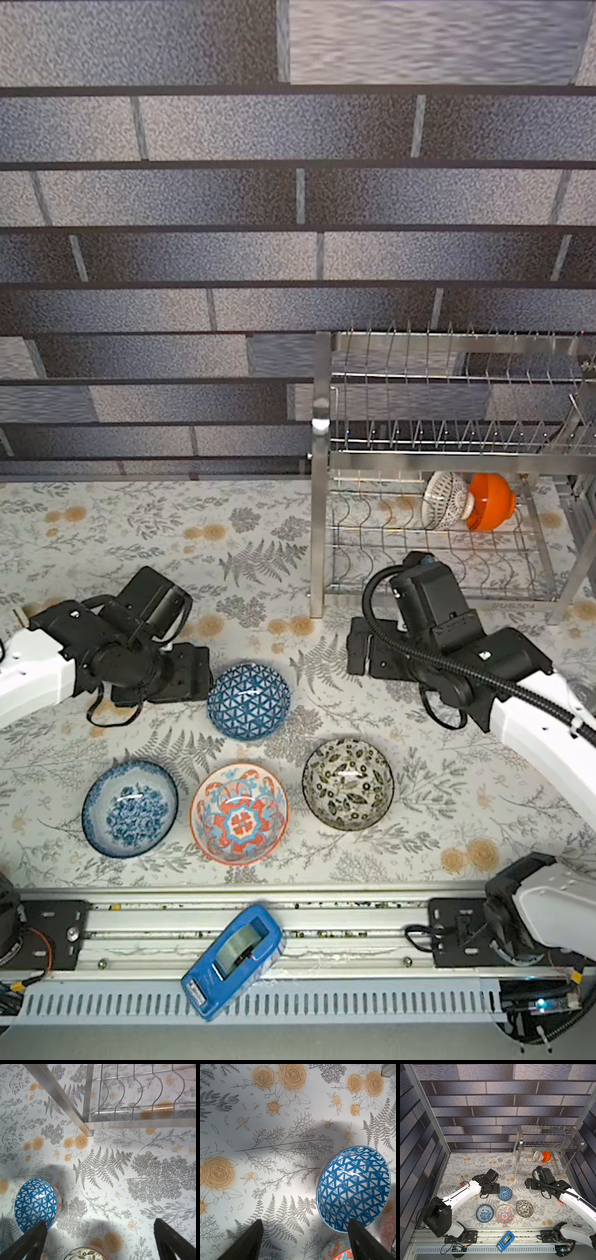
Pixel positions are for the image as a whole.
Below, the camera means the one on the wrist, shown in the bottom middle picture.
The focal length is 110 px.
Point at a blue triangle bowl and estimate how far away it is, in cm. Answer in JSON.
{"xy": [353, 1189], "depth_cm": 20.0}
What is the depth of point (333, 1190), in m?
0.20
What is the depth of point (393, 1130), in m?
0.22
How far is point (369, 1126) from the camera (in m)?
0.21
